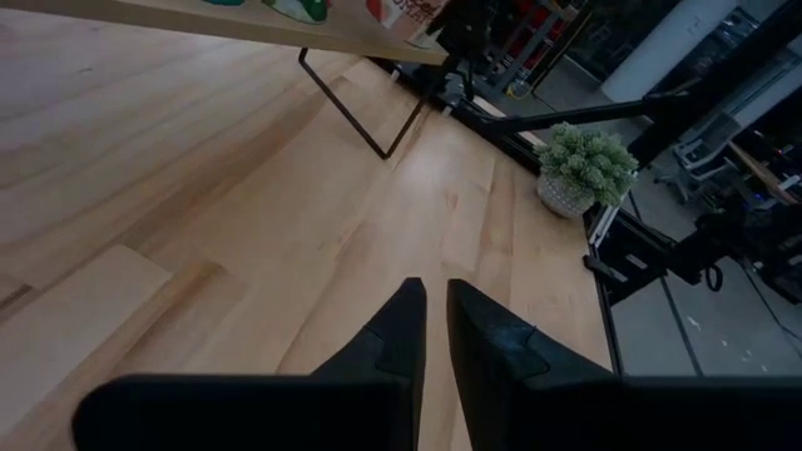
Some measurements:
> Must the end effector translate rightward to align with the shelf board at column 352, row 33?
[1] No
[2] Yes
[1]
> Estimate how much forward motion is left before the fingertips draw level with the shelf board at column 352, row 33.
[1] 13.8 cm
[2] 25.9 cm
[2]
